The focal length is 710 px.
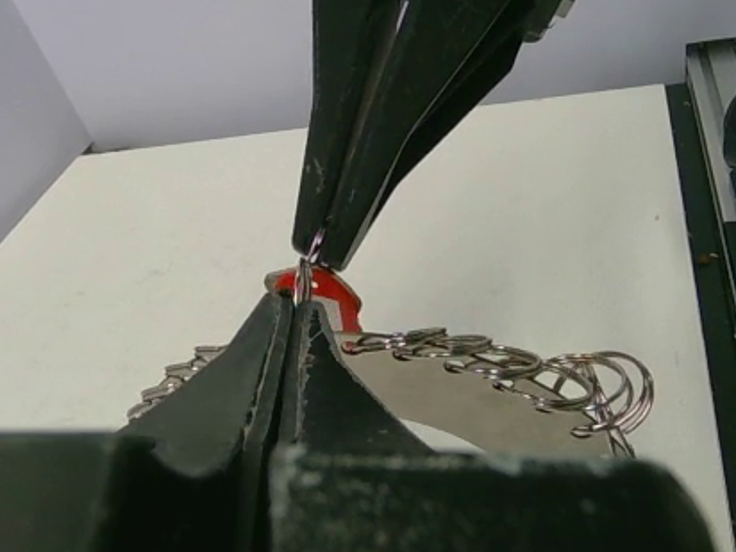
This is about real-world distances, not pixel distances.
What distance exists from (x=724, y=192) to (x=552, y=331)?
0.178 m

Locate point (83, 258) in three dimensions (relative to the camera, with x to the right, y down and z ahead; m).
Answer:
(-0.295, -0.018, 0.707)

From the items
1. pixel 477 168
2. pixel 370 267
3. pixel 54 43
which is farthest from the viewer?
pixel 54 43

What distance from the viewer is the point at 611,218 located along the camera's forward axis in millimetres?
546

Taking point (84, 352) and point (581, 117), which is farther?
point (581, 117)

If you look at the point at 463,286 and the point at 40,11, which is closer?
the point at 463,286

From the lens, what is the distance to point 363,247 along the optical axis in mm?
600

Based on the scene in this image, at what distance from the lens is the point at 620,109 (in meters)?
0.649

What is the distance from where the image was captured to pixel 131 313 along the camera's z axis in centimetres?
61.7

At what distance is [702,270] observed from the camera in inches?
19.14

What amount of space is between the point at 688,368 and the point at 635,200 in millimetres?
166

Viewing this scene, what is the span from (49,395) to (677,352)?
46.8 centimetres

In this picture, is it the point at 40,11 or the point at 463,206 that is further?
the point at 40,11

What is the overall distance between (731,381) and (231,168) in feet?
1.725

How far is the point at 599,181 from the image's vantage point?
0.584 metres

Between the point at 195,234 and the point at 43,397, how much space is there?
20.8 centimetres

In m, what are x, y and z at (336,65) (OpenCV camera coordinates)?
(-0.007, -0.045, 0.146)

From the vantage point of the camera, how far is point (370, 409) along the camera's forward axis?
8.9 cm

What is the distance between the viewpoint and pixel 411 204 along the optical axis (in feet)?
2.051

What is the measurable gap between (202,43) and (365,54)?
71.8 centimetres

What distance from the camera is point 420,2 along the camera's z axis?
135 mm

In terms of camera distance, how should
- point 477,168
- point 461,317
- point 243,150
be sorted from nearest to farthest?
point 461,317 < point 477,168 < point 243,150

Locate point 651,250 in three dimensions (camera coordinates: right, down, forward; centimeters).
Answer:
(20.0, -1.8, 51.1)
